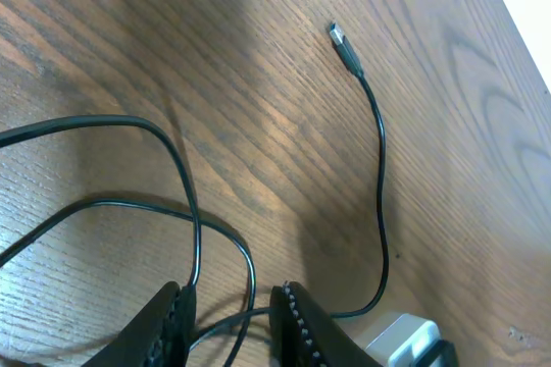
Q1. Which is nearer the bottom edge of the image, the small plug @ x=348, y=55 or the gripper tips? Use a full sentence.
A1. The gripper tips are nearer the bottom of the image than the small plug @ x=348, y=55.

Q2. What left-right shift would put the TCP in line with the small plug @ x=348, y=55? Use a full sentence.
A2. The lateral offset of the small plug @ x=348, y=55 from the gripper fingertips is 0.089 m right.

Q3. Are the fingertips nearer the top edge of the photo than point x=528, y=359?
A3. Yes.

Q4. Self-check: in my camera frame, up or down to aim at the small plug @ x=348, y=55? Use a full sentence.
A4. For the fingers to point right at the small plug @ x=348, y=55, the wrist-cam view says move up.

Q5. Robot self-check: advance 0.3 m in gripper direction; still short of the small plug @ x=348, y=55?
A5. No.

